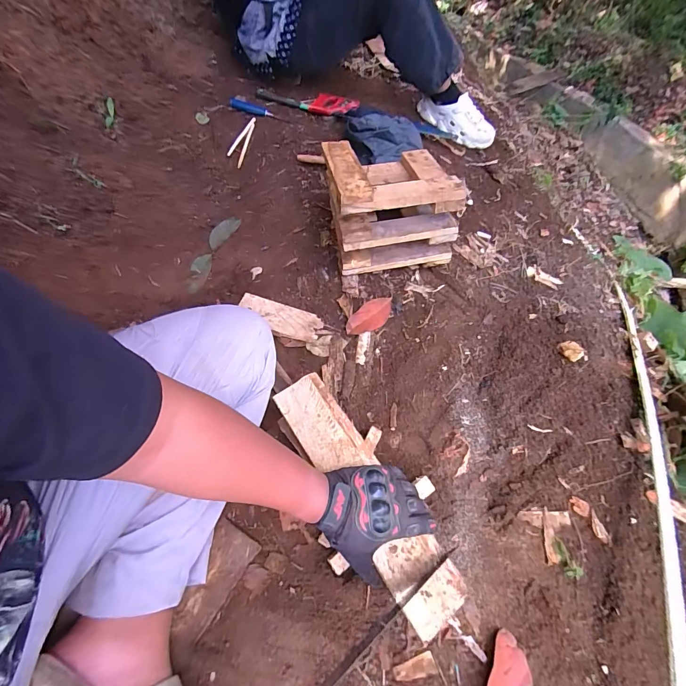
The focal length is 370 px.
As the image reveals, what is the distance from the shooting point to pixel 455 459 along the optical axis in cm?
63.2

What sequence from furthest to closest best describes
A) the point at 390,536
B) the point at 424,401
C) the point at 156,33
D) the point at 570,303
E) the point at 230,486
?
the point at 156,33, the point at 570,303, the point at 424,401, the point at 390,536, the point at 230,486

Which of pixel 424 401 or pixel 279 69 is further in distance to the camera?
pixel 279 69

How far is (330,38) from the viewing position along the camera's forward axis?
100.8 cm

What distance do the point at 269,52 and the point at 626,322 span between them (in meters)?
1.28

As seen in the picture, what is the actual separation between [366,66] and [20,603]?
5.153ft

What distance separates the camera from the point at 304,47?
1040mm

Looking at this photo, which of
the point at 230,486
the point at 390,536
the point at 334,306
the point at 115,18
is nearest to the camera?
the point at 230,486

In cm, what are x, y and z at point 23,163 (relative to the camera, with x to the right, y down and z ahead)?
(-60.3, -33.8, 70.1)

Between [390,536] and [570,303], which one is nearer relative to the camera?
[390,536]

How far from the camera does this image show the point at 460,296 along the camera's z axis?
802 millimetres

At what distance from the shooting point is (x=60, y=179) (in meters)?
0.74

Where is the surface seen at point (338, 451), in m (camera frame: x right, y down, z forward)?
(-0.006, 0.156, 0.536)

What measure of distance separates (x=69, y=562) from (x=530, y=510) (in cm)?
62.2

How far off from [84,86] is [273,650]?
1.18 metres

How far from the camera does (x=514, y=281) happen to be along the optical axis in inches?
34.52

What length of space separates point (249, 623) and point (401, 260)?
68.6cm

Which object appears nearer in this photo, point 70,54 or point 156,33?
point 70,54

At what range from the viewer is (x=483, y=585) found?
0.54 meters

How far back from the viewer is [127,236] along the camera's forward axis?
774 millimetres

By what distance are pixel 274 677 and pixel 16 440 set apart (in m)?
0.49

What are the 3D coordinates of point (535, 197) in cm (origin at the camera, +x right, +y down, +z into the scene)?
(58.4, -44.2, 112.9)

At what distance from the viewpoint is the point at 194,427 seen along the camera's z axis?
13.13 inches
